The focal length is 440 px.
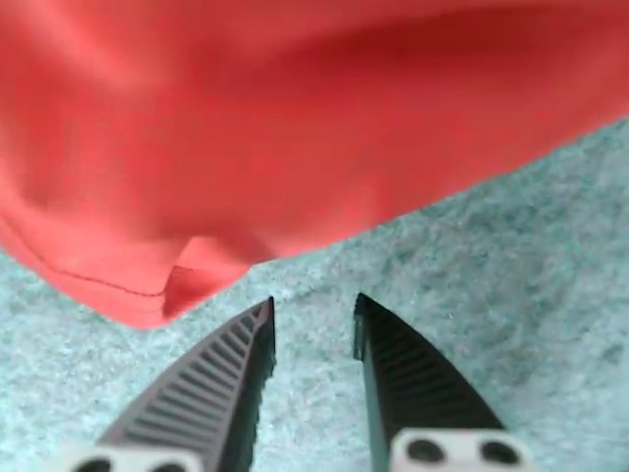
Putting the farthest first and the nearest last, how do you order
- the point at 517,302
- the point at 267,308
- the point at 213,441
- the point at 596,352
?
1. the point at 596,352
2. the point at 517,302
3. the point at 267,308
4. the point at 213,441

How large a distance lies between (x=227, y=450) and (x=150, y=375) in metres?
0.10

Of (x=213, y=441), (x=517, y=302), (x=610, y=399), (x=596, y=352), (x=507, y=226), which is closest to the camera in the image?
(x=213, y=441)

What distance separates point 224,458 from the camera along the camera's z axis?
0.08 metres

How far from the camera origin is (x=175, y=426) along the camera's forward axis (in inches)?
3.17

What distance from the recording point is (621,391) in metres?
0.21

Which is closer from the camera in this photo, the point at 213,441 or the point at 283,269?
the point at 213,441

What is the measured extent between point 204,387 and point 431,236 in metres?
0.09

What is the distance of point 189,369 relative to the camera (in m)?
0.10

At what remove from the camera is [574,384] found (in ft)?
0.65

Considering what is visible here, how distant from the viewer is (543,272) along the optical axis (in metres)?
0.16

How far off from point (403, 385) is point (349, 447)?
0.423 feet

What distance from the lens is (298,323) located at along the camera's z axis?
0.519 ft

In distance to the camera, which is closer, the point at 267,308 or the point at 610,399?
the point at 267,308

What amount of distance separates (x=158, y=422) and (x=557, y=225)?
0.434ft

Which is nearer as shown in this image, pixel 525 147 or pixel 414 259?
pixel 525 147

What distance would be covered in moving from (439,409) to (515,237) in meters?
0.08

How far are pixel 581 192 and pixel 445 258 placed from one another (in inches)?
1.81

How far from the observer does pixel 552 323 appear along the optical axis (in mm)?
173

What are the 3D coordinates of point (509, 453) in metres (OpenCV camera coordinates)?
(0.032, 0.035, 0.073)

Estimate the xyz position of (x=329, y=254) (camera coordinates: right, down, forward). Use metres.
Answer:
(0.005, 0.006, 0.143)

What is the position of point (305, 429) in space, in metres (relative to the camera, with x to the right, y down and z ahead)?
(-0.003, 0.083, 0.192)

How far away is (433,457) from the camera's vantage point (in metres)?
0.07
